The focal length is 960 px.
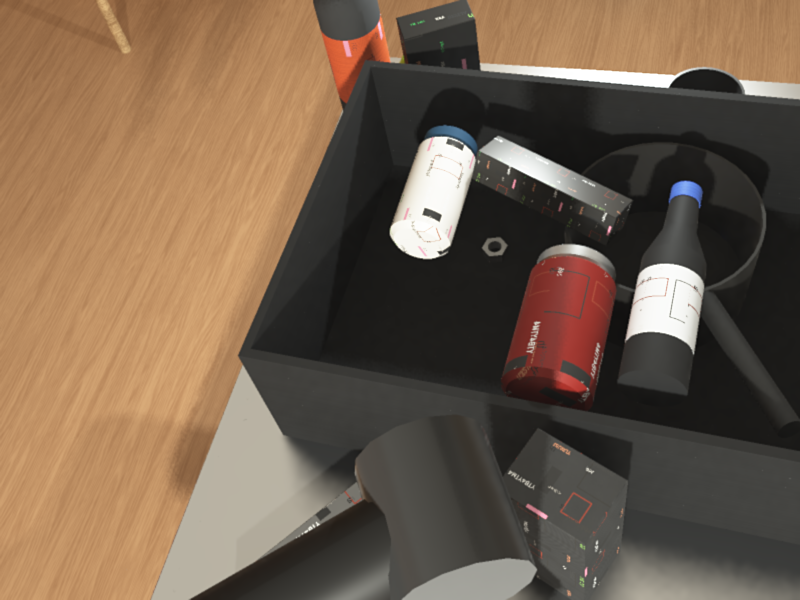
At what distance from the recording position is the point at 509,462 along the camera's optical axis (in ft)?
3.028

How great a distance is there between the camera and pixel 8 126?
8.003ft

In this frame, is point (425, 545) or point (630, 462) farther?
point (630, 462)

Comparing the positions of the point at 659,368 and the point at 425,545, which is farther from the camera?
the point at 659,368

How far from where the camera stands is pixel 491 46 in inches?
91.87

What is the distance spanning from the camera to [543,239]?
3.691 feet

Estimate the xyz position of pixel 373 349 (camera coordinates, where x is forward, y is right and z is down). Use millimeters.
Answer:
(1076, -30, 56)

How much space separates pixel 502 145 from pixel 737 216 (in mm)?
269

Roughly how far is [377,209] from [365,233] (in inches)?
1.71

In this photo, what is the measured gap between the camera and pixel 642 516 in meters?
0.927

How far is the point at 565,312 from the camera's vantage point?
2.823 ft

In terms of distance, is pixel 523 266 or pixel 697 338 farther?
pixel 523 266

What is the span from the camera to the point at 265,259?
206.9 cm

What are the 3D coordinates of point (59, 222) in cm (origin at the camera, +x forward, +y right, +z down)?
(222.4, -79.1, -18.0)

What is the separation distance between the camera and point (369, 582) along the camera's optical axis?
38.7 centimetres

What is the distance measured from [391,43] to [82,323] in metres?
1.016

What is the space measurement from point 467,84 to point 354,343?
0.317 meters

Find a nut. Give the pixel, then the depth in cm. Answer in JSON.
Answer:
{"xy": [495, 255], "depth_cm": 110.6}
